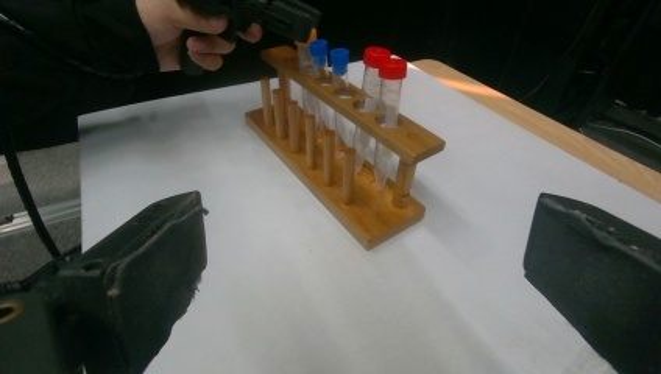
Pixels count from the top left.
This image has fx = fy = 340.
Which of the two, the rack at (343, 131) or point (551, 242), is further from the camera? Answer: The rack at (343, 131).
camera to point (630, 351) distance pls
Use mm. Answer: About 62 mm.
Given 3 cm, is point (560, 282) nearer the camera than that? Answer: No.
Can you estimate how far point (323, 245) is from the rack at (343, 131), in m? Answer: About 0.120 m.
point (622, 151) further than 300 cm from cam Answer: No.
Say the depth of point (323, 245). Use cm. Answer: About 28.7 cm.
